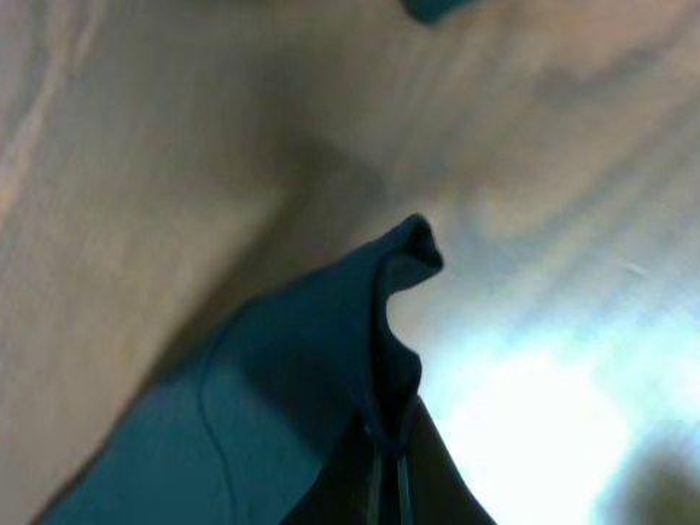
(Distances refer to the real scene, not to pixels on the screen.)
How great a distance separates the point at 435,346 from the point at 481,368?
0.86 inches

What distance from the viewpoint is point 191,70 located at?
0.707 ft

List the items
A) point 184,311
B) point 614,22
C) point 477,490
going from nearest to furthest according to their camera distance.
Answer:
point 614,22 < point 477,490 < point 184,311

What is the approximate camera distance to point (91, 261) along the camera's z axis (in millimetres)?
241

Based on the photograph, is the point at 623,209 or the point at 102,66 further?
the point at 102,66

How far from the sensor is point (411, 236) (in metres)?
0.199

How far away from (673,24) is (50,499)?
368 millimetres

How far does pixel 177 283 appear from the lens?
23.1cm

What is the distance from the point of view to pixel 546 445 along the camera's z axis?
0.197m

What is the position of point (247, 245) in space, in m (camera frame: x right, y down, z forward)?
(-0.046, -0.008, 0.219)

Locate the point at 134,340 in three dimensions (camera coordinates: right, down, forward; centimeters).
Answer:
(-10.5, 3.8, 24.0)

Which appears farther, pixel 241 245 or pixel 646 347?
pixel 241 245

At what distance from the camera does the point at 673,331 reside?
7.02 inches

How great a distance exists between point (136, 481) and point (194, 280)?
0.374 feet

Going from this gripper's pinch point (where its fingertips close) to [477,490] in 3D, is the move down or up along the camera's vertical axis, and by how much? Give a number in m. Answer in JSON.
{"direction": "down", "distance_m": 0.067}

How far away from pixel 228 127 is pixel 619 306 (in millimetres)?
183

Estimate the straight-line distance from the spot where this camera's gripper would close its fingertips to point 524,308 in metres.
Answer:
0.118

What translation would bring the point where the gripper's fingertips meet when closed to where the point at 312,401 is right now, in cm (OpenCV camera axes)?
(-2.5, 3.0, 12.6)

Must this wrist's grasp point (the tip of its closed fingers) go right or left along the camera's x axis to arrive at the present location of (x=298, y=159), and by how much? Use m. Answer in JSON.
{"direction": "left", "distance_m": 0.030}

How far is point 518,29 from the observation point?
179mm

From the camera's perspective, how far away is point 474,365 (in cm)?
20.0

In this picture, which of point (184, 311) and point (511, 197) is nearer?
point (511, 197)

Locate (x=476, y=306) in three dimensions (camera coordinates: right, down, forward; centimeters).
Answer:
(5.4, 1.9, 19.7)

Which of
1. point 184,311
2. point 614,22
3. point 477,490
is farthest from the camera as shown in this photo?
point 184,311

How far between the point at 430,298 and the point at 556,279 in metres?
0.052

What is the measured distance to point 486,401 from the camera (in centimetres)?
20.1
